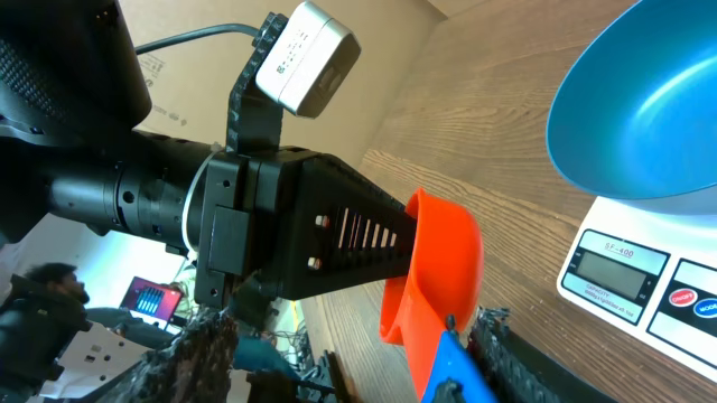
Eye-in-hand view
Which side edge, left or right, could the blue bowl @ x=631, y=136 reach only after the longer sideways trip?
[a] right
[b] left
b

Suppose the photo fades out column by column, beginning on the right. Is the white scale @ x=639, y=273 gone before the middle of the picture?
[a] no
[b] yes
b

